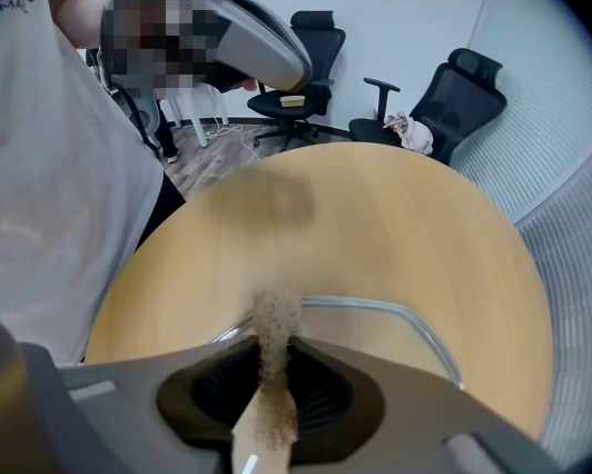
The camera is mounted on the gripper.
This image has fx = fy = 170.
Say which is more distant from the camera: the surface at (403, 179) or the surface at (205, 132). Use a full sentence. Of the two, the surface at (403, 179) and the surface at (205, 132), the farther is the surface at (205, 132).
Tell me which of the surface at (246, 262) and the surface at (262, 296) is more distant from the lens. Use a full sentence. Of the surface at (246, 262) and the surface at (262, 296), the one farther from the camera is the surface at (246, 262).
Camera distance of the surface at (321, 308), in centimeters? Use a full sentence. The surface at (321, 308) has a depth from the camera of 14.3 cm.
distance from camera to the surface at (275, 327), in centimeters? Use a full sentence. The distance from the camera to the surface at (275, 327) is 10.2 cm.
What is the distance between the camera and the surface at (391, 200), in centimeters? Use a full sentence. The distance between the lens and the surface at (391, 200) is 22.5 cm.
